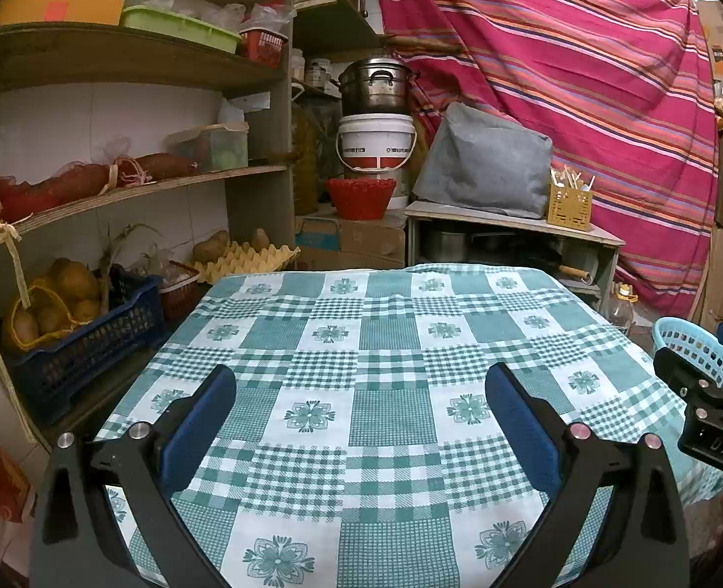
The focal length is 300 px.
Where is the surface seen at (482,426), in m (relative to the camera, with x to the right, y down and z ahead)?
(0.117, 0.129, 0.260)

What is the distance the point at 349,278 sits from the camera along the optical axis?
1.886 ft

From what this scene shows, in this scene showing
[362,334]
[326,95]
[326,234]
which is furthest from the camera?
[326,95]

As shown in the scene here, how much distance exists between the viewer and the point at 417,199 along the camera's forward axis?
3.809 feet

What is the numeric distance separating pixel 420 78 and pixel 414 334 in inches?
48.17

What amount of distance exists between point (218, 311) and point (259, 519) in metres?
0.368

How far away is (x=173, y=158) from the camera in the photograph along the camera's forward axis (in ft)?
1.712

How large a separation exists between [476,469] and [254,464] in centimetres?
19.0

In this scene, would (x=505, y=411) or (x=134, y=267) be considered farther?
(x=134, y=267)

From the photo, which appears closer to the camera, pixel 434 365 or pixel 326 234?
pixel 434 365

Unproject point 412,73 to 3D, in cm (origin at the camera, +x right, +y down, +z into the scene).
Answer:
(20.5, -86.7, 96.5)

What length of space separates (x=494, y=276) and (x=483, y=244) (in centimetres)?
65.6

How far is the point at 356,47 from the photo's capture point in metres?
1.058

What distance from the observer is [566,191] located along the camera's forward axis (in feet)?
2.552

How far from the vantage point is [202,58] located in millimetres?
461

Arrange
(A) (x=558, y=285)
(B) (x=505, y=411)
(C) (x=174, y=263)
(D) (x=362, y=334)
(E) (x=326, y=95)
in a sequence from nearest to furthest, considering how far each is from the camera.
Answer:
(B) (x=505, y=411) < (D) (x=362, y=334) < (A) (x=558, y=285) < (C) (x=174, y=263) < (E) (x=326, y=95)

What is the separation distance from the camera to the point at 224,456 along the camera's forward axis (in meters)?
0.225

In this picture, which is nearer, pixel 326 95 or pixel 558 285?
pixel 558 285

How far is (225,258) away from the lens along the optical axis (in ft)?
2.811

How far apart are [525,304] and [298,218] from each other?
72.4 cm

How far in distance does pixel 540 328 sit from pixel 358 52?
4.514 feet

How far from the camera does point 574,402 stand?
0.265 metres

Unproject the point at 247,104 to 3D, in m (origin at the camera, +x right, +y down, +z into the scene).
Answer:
(-0.359, -0.597, 0.780)
